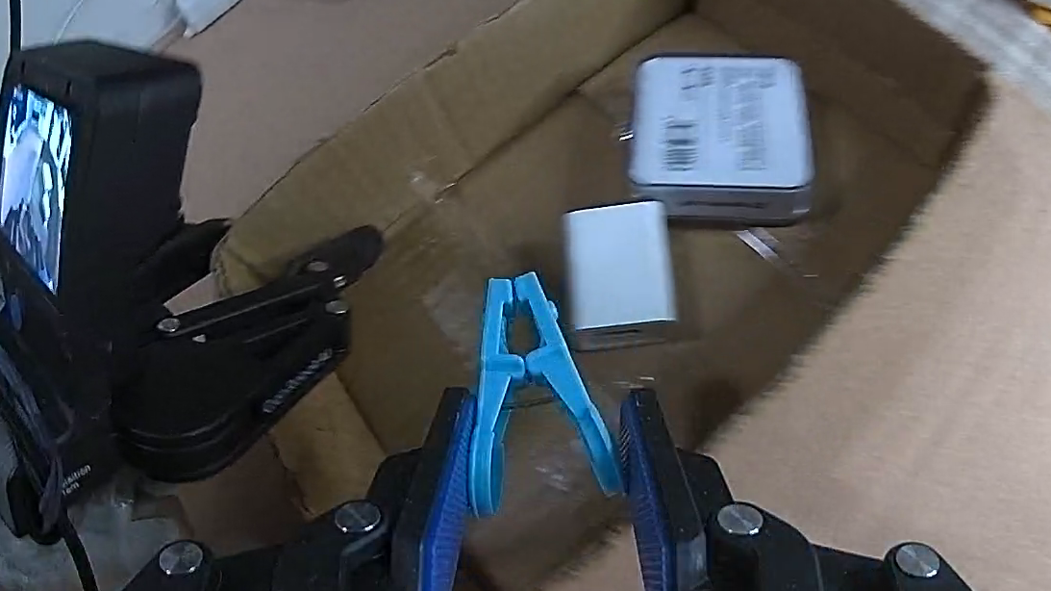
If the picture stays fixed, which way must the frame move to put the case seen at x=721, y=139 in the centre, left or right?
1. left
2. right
2
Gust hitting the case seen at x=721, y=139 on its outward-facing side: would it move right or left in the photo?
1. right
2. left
2
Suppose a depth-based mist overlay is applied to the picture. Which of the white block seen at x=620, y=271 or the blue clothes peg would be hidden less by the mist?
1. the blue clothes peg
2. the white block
1
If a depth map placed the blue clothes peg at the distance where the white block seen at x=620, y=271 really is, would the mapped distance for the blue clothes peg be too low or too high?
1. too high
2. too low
1
